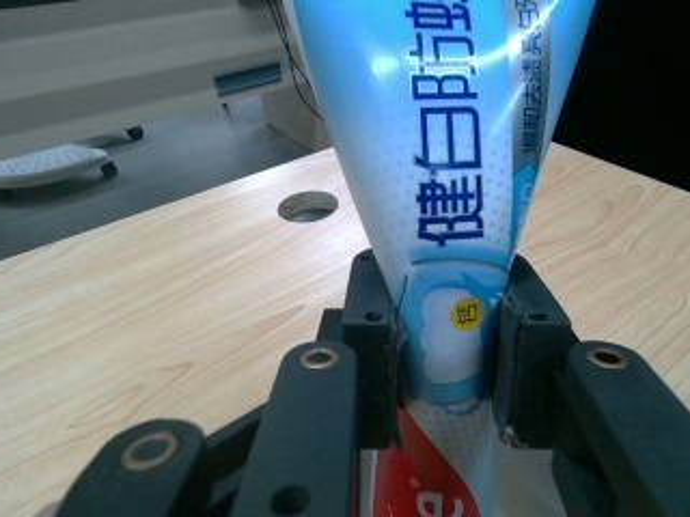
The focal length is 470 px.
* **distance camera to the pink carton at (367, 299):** no pink carton in this image
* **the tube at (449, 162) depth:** 76mm
